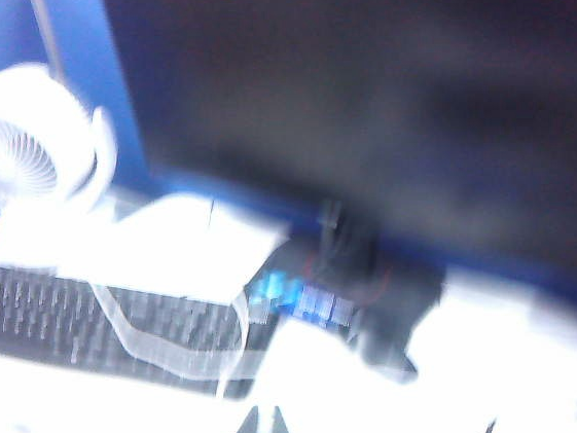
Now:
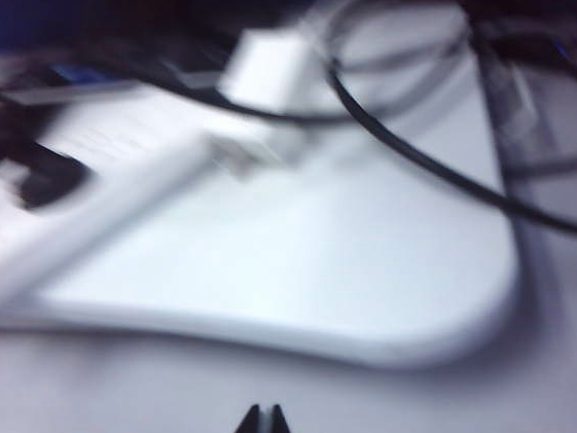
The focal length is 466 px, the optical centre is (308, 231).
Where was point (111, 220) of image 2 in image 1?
out of view
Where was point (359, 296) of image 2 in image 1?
out of view
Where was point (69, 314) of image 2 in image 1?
out of view
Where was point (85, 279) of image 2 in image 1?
out of view
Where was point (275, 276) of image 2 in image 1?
out of view
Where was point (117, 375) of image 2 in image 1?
out of view
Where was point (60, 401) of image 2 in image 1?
out of view
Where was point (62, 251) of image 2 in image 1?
out of view
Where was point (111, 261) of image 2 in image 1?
out of view
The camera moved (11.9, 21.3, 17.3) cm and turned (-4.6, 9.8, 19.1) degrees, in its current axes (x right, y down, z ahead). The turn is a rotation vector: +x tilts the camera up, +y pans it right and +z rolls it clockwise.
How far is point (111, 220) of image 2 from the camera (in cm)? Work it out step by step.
Same point in image 1: out of view, so can't triangulate
Estimated depth ≈ 24.4 cm
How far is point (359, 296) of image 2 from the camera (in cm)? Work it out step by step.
Same point in image 1: out of view, so can't triangulate
Estimated depth ≈ 18.4 cm
